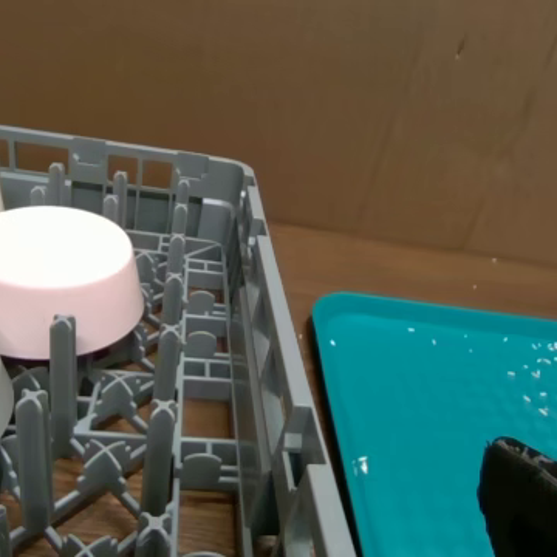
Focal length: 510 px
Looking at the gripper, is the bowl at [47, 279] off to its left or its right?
Left.
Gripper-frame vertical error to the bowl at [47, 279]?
4.8cm down.
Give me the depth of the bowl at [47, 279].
27.2cm.
